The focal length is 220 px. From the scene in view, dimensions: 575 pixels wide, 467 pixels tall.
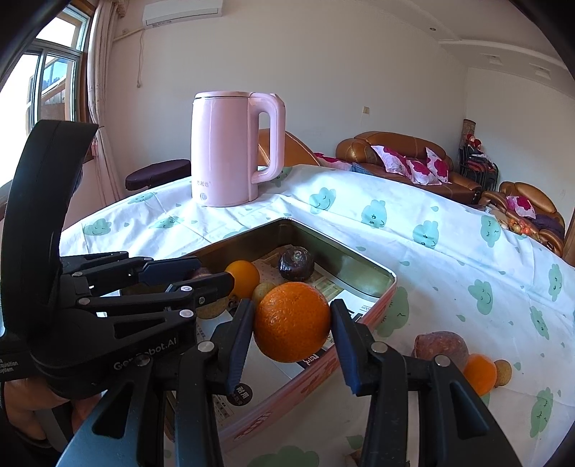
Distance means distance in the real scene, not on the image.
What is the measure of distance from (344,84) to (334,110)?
35.6cm

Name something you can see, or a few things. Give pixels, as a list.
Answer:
- curtained window (54, 79)
- wall air conditioner (181, 13)

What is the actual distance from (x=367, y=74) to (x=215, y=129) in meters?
2.685

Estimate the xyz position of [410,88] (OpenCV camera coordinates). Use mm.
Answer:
(1680, -2216, 2139)

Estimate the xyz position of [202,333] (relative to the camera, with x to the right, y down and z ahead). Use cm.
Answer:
(-7.6, 7.4, 17.1)

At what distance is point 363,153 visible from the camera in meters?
2.075

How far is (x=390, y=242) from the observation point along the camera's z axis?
300 mm

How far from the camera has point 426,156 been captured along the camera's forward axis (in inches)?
93.57

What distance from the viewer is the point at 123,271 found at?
125 mm

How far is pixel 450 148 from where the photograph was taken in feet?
9.222

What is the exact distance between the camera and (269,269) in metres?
0.245

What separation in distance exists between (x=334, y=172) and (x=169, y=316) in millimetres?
380

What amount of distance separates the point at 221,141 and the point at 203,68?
6.609 feet

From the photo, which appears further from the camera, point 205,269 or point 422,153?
point 422,153

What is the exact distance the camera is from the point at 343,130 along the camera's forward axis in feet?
7.400

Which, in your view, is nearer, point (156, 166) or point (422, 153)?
point (156, 166)

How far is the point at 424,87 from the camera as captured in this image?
2168 millimetres

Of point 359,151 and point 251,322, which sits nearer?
point 251,322
